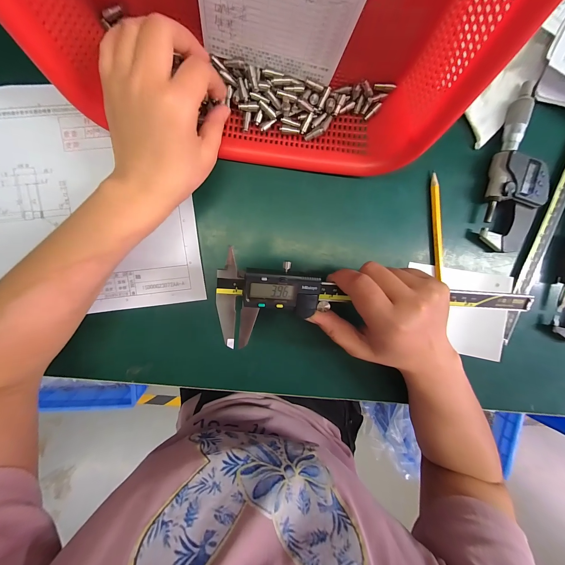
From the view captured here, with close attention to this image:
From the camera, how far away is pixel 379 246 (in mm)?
269

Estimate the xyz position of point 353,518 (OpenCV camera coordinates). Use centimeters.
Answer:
(5.3, 17.6, 19.3)

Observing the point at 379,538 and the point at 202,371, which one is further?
the point at 202,371

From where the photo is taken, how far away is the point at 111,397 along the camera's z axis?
0.879m

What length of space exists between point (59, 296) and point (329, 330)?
0.205 metres

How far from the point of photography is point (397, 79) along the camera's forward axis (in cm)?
22.8

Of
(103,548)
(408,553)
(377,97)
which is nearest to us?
(103,548)

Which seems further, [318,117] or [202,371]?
[202,371]

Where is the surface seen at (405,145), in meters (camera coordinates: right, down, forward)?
(0.105, -0.117, 0.220)

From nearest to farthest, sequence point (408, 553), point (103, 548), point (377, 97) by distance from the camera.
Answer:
point (103, 548), point (408, 553), point (377, 97)

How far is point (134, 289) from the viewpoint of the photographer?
257 millimetres

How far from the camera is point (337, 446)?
0.353 metres

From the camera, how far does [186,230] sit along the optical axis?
0.255m

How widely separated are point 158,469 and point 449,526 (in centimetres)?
24.6

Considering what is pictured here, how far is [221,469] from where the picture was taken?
0.712 ft

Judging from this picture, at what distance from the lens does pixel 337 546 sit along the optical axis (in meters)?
0.177

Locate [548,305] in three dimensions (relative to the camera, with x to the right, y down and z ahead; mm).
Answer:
(297, 26, 289)

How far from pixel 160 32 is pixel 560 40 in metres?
0.345

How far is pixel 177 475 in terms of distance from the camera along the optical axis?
20.8 cm

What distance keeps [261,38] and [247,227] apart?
0.483ft

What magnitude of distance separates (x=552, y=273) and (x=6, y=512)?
0.509 metres

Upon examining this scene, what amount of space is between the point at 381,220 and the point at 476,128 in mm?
127

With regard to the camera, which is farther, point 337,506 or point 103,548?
point 337,506
